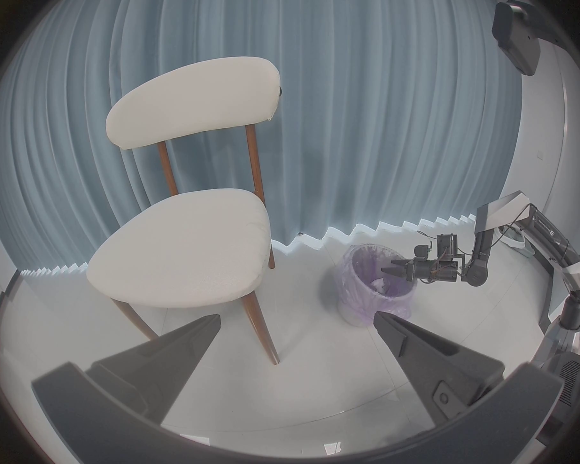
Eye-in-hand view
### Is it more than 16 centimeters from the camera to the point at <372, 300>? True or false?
True

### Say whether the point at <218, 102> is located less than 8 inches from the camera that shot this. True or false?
False

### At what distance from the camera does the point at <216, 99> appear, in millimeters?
Estimated at 319 millimeters.

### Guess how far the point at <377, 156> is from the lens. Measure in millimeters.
I'd estimate 765 millimeters.

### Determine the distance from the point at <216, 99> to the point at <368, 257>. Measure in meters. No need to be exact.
Straight line: 0.65 meters.

